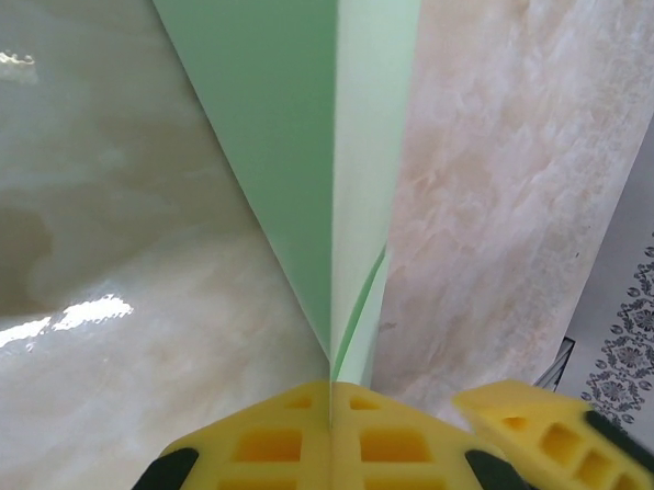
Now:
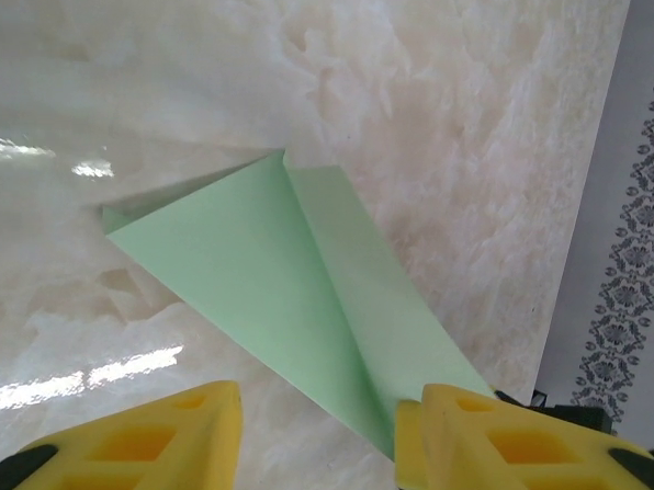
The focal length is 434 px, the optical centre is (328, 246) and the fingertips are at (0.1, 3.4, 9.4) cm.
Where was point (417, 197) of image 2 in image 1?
[451, 114]
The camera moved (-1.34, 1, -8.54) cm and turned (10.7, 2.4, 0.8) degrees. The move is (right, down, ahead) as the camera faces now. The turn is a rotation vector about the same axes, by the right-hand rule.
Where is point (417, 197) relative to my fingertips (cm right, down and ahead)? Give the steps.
In image 1: (451, 114)
Lens distortion: small
With the camera's turn undone = (451, 114) rotated by (-10.7, -2.4, -0.8) degrees = (426, 198)
Parallax in x = 426 - 417 = 9 px, too small to triangulate
Depth by eye ~ 27.1 cm
Right of the camera = (x - centre x) * depth / focal length = (417 - 328) * 27.1 / 434 = 5.6 cm
Down from the camera = (y - centre y) * depth / focal length = (197 - 246) * 27.1 / 434 = -3.1 cm
From the fingertips = (right, down, depth) - fingertips = (5.6, -3.1, 27.1) - (0.1, 3.4, 9.4) = (5.5, -6.5, 17.7) cm
Would the fingertips close on that exact spot? no
